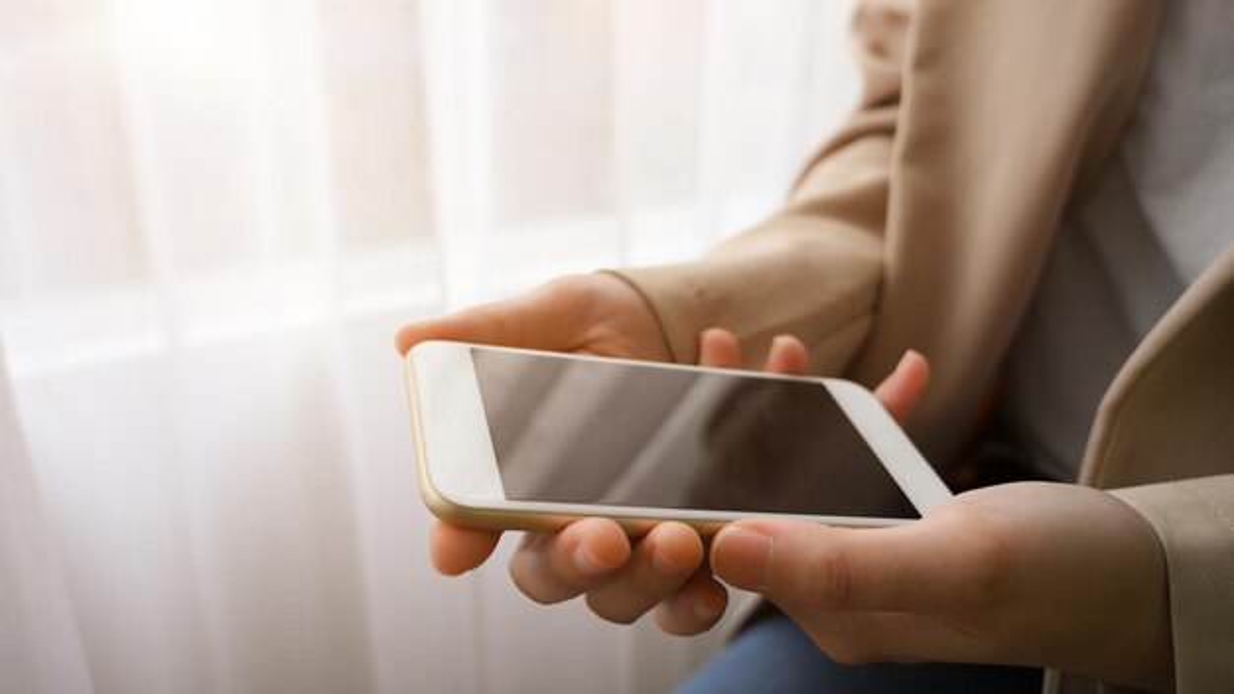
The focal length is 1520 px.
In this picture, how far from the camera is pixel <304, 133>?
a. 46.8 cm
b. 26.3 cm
a.
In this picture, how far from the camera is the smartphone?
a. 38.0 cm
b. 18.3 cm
a.
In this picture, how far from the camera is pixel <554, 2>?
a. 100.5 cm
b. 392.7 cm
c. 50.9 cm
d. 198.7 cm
c.
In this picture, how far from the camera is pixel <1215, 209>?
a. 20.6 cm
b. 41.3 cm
b.
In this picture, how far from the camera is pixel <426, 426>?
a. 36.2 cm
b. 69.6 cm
a.
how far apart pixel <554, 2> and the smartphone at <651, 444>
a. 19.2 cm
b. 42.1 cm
a.
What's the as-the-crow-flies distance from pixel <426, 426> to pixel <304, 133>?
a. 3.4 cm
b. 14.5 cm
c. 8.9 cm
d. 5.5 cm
b.
